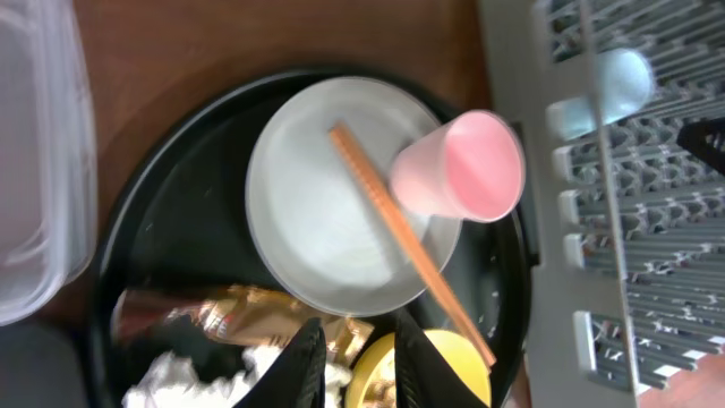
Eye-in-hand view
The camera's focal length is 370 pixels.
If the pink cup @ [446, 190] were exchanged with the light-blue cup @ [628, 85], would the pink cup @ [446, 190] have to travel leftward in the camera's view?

No.

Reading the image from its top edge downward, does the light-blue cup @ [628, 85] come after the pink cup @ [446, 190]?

No.

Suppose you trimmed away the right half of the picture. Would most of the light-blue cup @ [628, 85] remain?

No.

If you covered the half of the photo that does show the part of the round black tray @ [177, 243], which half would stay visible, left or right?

Right.

